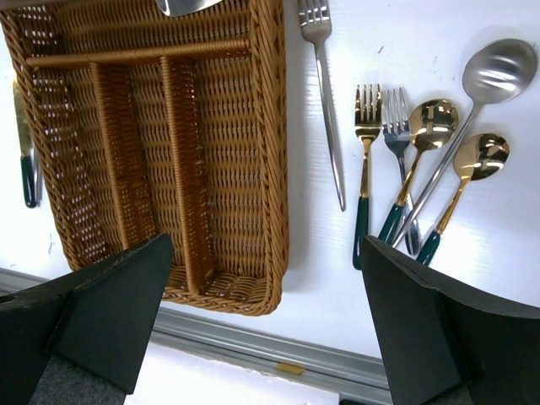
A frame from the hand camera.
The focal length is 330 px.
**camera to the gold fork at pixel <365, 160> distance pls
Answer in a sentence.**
The gold fork at pixel <365, 160> has a depth from the camera of 32.5 cm.

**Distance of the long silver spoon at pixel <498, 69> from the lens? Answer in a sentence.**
By my estimate, the long silver spoon at pixel <498, 69> is 25.9 cm from the camera.

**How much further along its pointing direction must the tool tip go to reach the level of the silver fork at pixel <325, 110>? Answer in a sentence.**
The silver fork at pixel <325, 110> lies ahead of the gripper tips, along the gripper axis, by 19.5 cm.

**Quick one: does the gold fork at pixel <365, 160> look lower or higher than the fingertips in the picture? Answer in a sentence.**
The gold fork at pixel <365, 160> is higher in the picture.

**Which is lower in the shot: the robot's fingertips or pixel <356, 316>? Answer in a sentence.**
Pixel <356, 316> is lower in the shot.

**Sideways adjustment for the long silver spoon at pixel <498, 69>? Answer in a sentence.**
The side offset from the fingertips to the long silver spoon at pixel <498, 69> works out to 17.9 cm to the right.

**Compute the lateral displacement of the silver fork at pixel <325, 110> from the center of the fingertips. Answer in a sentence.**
The off-center distance of the silver fork at pixel <325, 110> from the gripper centerline is 5.1 cm to the right.

